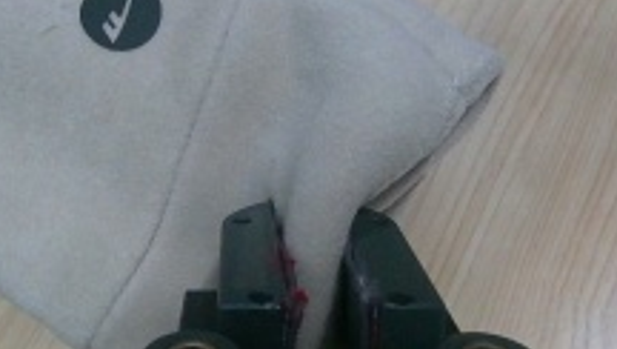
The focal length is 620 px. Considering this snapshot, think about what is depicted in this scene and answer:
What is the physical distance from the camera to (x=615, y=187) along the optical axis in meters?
0.21

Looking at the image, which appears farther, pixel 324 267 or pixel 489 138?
pixel 489 138

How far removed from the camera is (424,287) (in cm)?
8.1

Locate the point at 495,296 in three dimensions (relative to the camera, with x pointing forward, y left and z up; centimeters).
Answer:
(20.3, -6.0, -3.9)

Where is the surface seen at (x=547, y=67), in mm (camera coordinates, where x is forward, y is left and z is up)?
(238, -85, 38)

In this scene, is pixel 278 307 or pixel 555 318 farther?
pixel 555 318

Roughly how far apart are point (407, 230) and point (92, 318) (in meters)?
0.12

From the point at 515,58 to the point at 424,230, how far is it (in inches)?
2.97

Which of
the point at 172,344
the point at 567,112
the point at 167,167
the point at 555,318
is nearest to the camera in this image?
the point at 172,344

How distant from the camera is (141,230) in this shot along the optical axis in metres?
0.14

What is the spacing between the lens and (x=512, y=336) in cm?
19.6

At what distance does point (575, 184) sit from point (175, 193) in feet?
0.47

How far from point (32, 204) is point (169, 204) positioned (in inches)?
1.45

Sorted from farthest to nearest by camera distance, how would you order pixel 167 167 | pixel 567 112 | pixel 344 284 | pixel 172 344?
pixel 567 112
pixel 167 167
pixel 344 284
pixel 172 344

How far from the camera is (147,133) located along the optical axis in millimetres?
139

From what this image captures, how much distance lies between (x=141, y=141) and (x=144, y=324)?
4.1 centimetres

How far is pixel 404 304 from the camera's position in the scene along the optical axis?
0.08m

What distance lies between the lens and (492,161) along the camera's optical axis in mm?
225

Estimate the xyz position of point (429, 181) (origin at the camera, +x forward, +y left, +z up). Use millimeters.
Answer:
(226, -42, -3)

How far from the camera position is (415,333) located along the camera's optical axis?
0.249 feet

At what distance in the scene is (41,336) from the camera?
0.746 ft

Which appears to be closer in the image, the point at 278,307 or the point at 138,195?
the point at 278,307

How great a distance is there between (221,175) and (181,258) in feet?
0.07
